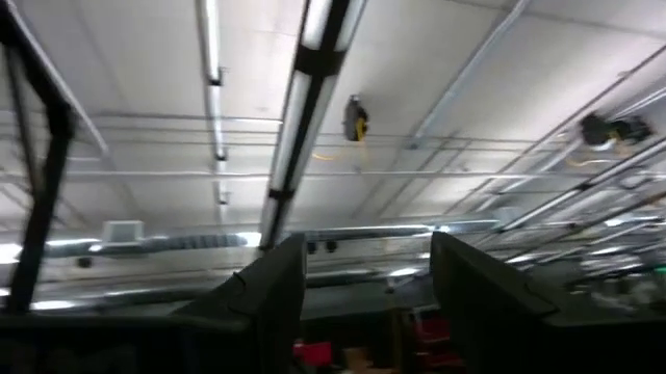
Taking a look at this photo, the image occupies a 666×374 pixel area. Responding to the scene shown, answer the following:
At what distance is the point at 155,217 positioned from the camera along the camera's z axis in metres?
3.799

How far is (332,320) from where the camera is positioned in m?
4.855

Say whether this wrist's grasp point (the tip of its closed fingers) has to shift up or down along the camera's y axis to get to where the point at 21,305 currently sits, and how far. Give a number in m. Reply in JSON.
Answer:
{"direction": "down", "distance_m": 0.199}

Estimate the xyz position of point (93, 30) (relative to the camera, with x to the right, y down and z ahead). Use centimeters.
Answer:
(-133.1, -87.9, 183.4)

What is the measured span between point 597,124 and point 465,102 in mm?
1573

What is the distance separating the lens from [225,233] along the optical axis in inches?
151.24

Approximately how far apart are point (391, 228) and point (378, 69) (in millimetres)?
2626

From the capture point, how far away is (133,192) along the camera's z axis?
3.319m

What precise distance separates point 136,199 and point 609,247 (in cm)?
662.8

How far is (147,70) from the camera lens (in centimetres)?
210.1

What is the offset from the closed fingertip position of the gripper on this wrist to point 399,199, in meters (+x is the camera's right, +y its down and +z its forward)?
(0.800, 0.109, 4.123)

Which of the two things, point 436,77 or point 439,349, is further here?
point 439,349

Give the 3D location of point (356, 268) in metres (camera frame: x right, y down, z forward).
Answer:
(0.342, 1.234, 5.268)

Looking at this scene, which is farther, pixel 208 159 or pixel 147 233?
pixel 147 233

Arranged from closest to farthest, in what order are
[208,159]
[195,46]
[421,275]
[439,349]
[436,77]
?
[195,46] → [436,77] → [208,159] → [439,349] → [421,275]

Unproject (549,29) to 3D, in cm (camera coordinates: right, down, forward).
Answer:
(144.9, -107.9, 223.9)

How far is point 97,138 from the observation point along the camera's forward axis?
255.9 centimetres

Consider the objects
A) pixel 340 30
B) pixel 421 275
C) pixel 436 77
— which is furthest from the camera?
pixel 421 275

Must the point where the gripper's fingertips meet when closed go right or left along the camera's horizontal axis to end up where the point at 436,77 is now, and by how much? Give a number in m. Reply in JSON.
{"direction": "right", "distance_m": 0.752}

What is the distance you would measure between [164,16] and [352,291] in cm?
444.3

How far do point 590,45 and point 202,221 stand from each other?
4.027m

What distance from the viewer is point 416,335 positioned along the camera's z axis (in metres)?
4.587

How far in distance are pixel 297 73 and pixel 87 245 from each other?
3.469 meters

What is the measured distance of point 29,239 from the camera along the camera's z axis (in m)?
0.677

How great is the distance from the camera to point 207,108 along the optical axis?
2449 mm

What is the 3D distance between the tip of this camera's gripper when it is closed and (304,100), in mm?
1438

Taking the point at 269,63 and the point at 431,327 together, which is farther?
the point at 431,327
